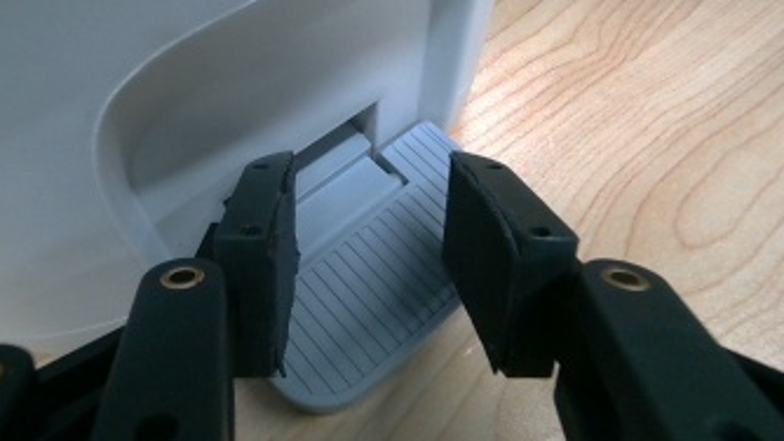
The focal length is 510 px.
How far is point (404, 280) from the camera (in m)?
0.098
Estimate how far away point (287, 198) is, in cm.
8.4
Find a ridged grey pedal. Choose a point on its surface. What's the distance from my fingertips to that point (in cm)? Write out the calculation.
Where the fingertips would meet: pixel (365, 200), depth ≈ 11.4 cm
Ridged grey pedal: pixel (369, 296), depth ≈ 9.7 cm
Forward = object depth − fingertip depth = 9.7 − 11.4 = -1.7 cm
Right of the fingertips ≈ -0.1 cm
Down from the fingertips ≈ 1.7 cm
Straight-line distance = √(forward² + right² + down²) = √((-1.7)² + (-0.1)² + 1.7²) = 2.4 cm
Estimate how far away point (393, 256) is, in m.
0.100
